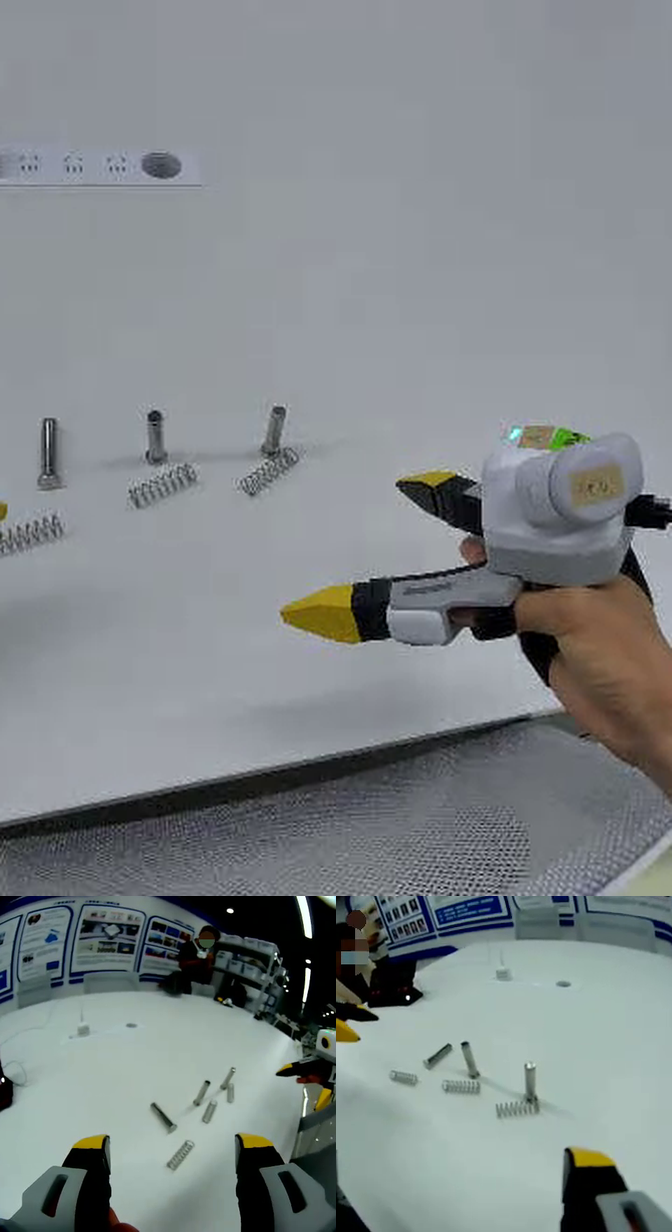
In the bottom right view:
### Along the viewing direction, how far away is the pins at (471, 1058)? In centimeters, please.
27.8 centimeters

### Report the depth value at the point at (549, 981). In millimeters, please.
522 millimeters

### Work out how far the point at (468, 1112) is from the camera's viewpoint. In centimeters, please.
25.5 centimeters

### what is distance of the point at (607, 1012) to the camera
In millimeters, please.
382 millimeters

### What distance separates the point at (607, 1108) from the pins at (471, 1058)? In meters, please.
0.188 meters

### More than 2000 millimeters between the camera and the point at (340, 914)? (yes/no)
yes

